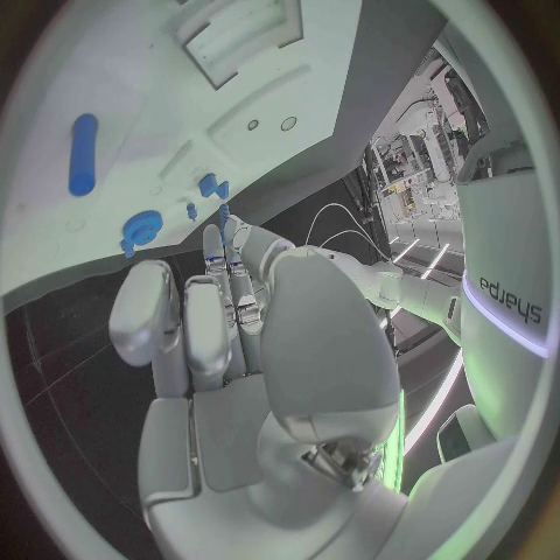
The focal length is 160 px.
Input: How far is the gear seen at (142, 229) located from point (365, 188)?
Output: 80.8 cm.
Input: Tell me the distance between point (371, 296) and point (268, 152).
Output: 38.2 cm.
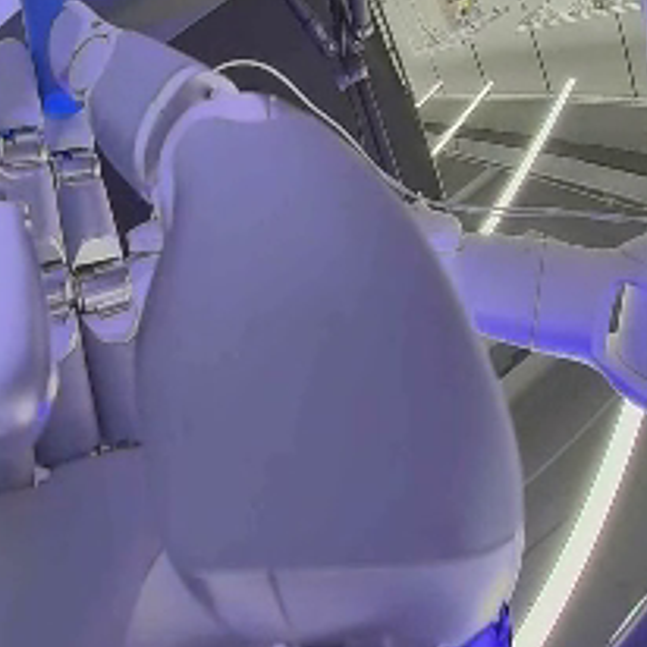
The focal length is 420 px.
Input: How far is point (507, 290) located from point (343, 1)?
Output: 44.3 cm.
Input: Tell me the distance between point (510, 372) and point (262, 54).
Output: 387.0 cm.
